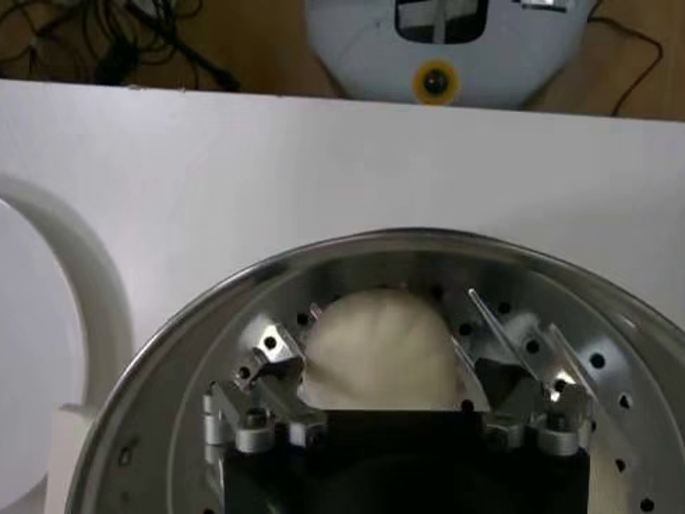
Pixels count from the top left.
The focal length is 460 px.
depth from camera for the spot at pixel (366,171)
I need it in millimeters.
Around 389 millimeters.
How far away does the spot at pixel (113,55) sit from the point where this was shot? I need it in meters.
Looks like 1.248 meters.
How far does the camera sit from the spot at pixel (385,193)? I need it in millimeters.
Roughly 387 millimeters from the viewpoint.
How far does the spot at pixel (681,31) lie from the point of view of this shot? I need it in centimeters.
That's 97.2 centimeters.
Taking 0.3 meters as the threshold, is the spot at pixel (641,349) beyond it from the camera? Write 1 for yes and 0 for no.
0
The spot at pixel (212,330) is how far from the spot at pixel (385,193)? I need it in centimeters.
They're about 20.4 centimeters apart.
